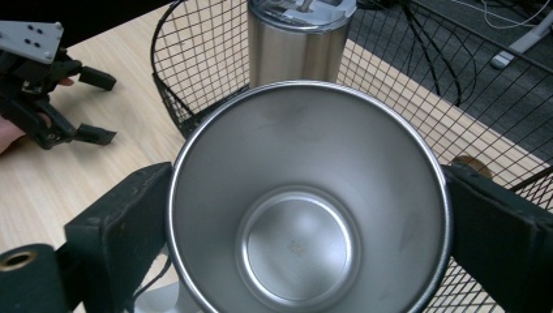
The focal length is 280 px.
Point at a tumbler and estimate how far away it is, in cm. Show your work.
Pixel: (300, 44)
Edges: (249, 44), (344, 44)
Span in the image = 344 - 249 = 95 px
Physical span ≈ 7.9 cm
Distance from the camera = focal length · physical span / span in the image = 280 · 7.9 / 95 = 23.3 cm
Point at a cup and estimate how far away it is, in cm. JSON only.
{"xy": [300, 248], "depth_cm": 10.9}
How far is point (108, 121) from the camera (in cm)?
37.6
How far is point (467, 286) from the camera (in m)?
0.284
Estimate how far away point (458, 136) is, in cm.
37.4
